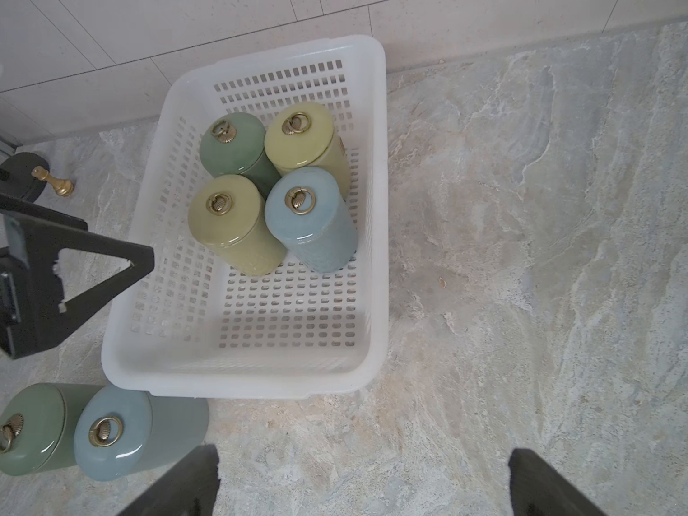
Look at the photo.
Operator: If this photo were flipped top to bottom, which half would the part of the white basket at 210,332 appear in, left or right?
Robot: Left.
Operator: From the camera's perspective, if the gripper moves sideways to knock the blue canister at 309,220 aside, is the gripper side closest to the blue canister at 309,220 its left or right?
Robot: Left.
